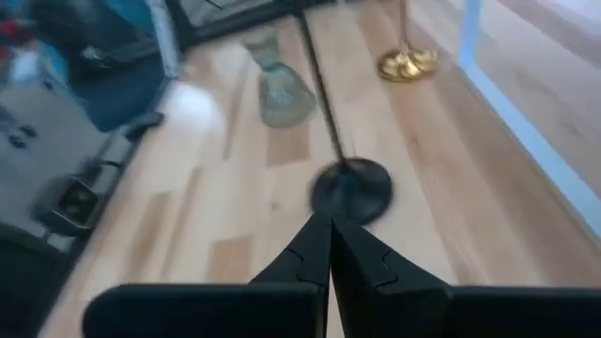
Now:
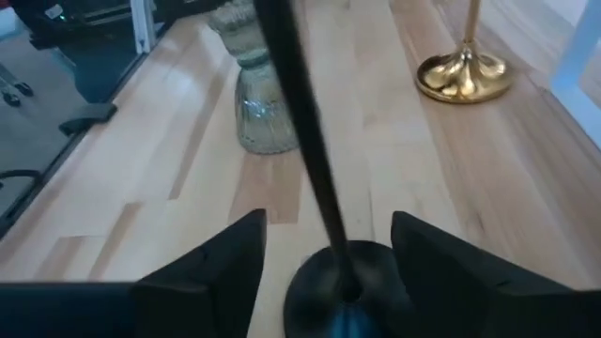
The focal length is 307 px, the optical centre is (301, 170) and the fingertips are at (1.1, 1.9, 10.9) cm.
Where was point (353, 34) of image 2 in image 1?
[333, 45]
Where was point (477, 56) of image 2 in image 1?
[412, 49]
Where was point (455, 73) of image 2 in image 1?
[402, 62]
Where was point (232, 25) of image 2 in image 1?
[259, 44]
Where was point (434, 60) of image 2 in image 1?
[388, 56]
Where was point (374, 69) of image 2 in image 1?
[349, 68]
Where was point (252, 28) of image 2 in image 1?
[270, 45]
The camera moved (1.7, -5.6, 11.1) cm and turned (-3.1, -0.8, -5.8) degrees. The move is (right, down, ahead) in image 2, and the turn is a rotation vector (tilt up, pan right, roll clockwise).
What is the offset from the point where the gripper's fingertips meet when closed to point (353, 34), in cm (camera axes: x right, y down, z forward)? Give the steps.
Match in image 1: (333, 45)
Lens distortion: small
Corrected for the turn = (333, 45) rotated by (3.1, 0.8, 5.8) degrees = (352, 29)
Parallax in y = 29 - 34 = -5 px, too small to triangulate
Depth ≈ 32.0 cm
Right of the camera = (x - centre x) × depth / focal length = (353 - 301) × 32.0 / 307 = 5.4 cm
Down from the camera = (y - centre y) × depth / focal length = (34 - 170) × 32.0 / 307 = -14.2 cm
From the fingertips = (right, down, depth) - fingertips = (5.4, -14.2, 32.0) - (1.1, 1.9, 10.9) = (4.3, -16.1, 21.1) cm
Is that point where the fingertips would close? no
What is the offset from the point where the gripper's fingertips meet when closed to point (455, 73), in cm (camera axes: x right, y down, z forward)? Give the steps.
Match in image 1: (402, 62)
Lens distortion: small
Corrected for the turn = (402, 62) rotated by (3.1, 0.8, 5.8) degrees = (420, 54)
Parallax in x = 420 - 455 = -35 px
Pixels from centre = 420 - 301 = 119 px
Depth = (focal length × move right - pixels from centre × move ahead) / parallax = (307 × 1.7 - 119 × 11.1) / (-35) = (521.9 - 1320.9) / (-35) = -799 / (-35) = 22.8 cm
Right of the camera ≈ 11.6 cm
Down from the camera ≈ -7.3 cm
From the fingertips = (right, down, depth) - fingertips = (11.6, -7.3, 22.8) - (1.1, 1.9, 10.9) = (10.5, -9.2, 11.9) cm
Is that point where the fingertips would close? no
